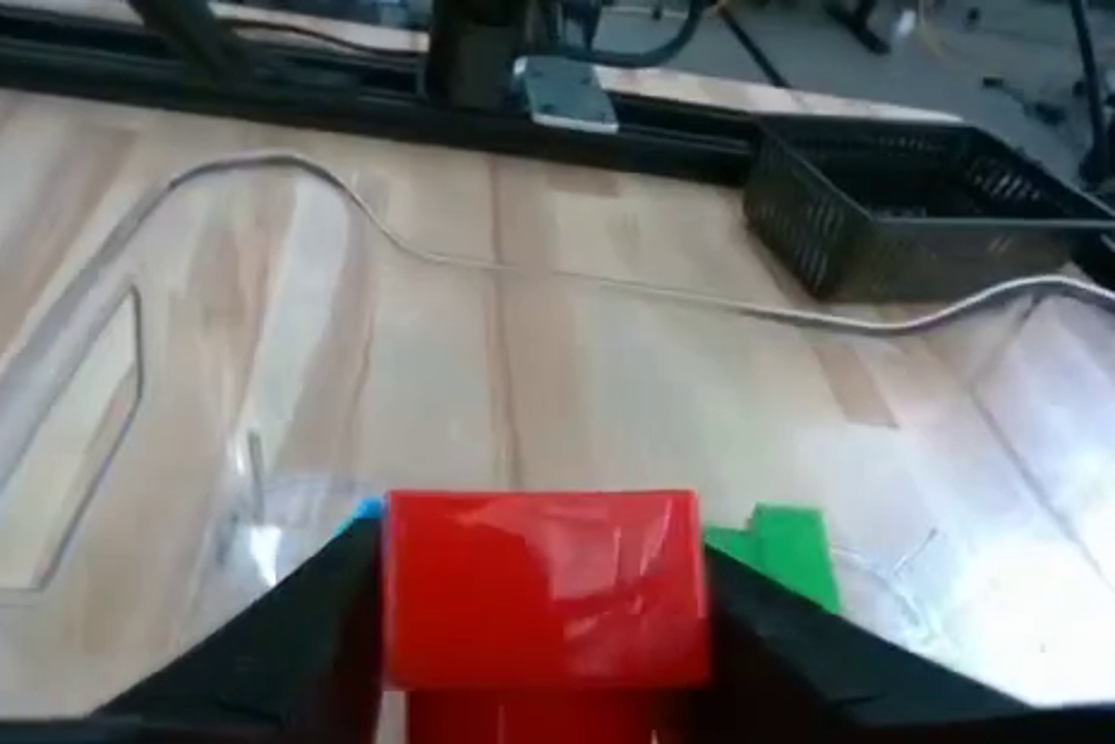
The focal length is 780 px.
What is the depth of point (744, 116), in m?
0.464
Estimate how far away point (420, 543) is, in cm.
8.1
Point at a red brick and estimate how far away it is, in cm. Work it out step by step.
Position in the image: (545, 603)
Endpoints: (387, 676), (708, 676)
Span in pixels = 708 - 387 = 321 px
Actual span: about 3.3 cm
Depth = focal length * actual span / span in pixels = 780 * 3.3 / 321 = 8.0 cm
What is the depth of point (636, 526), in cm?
8.1
